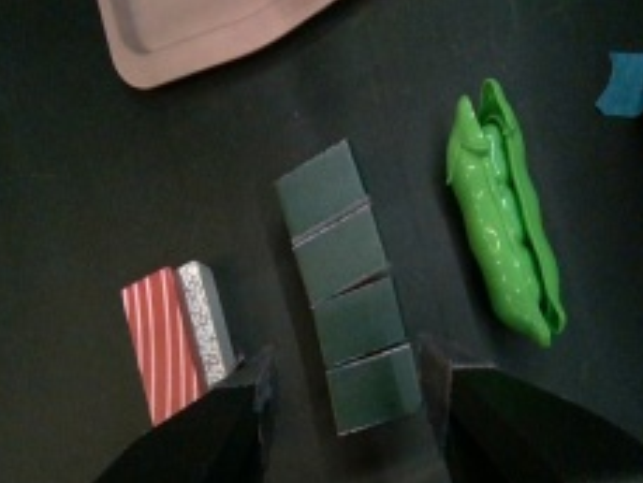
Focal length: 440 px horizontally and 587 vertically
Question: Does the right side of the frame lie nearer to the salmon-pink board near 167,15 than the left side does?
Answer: no

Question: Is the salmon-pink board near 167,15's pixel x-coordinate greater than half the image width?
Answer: no

